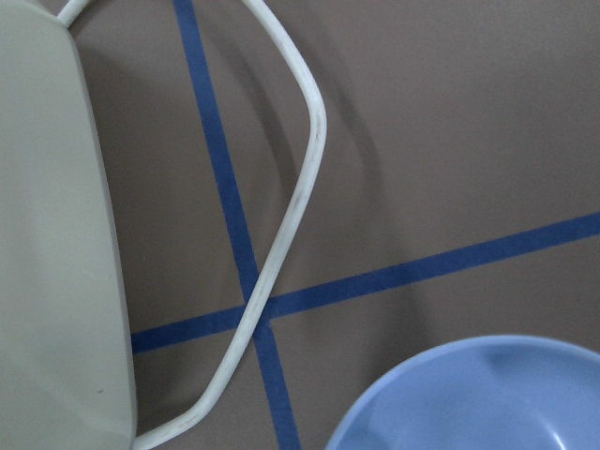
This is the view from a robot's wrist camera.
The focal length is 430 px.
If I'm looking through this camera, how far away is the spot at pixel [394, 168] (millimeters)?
212 mm
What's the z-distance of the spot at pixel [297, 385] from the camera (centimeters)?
20.5 cm
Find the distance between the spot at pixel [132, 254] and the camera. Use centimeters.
22.1 cm
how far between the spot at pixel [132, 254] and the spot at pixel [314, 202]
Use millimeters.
96 mm
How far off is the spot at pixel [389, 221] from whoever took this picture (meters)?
0.210 m
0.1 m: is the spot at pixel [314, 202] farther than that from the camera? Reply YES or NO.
YES
